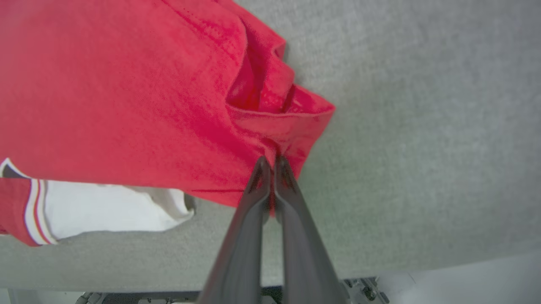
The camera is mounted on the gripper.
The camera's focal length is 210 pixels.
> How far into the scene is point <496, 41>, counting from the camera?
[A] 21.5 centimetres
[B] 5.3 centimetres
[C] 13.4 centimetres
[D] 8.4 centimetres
[D]
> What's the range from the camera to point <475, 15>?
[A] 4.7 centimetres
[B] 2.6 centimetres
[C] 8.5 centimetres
[C]
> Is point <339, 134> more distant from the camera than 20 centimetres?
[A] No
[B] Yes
[A]
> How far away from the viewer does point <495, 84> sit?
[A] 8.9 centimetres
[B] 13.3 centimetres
[A]
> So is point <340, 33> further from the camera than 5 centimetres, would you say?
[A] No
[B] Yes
[B]
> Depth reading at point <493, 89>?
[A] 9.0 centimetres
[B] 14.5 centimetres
[A]
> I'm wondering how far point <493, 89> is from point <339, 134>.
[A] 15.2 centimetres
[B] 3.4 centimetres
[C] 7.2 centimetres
[C]
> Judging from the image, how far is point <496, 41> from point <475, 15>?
1.5 centimetres
